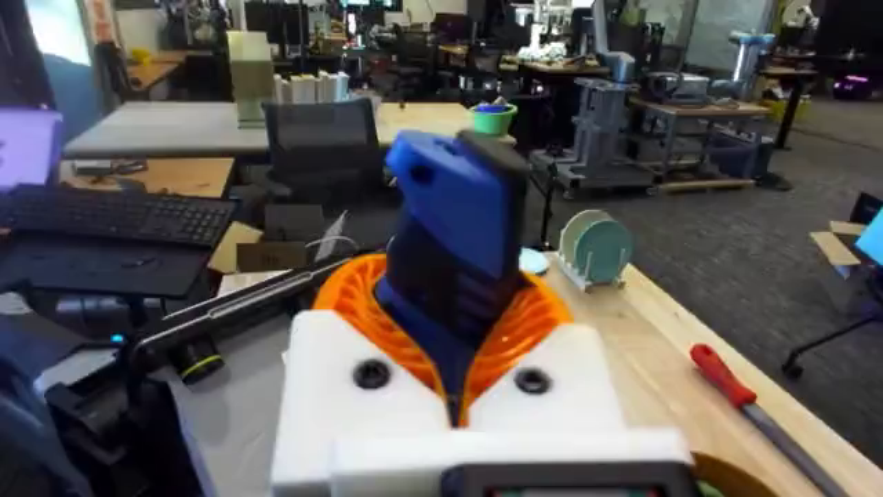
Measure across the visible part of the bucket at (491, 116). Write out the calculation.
True size ≈ 21.0 cm
Edges: (474, 121), (511, 119)
Size in the image = √((511 − 474)² + (121 − 119)²) = 37 px
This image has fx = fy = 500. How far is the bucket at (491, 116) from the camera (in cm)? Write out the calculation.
Distance from the camera = focal length × true size / size in the image = 500 × 21.0 / 37 = 283.8 cm
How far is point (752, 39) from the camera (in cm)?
428.9
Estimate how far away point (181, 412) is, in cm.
25.1
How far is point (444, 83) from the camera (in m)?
5.44
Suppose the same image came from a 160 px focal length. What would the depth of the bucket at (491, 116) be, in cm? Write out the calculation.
Distance from the camera = focal length × true size / size in the image = 160 × 21.0 / 37 = 90.8 cm
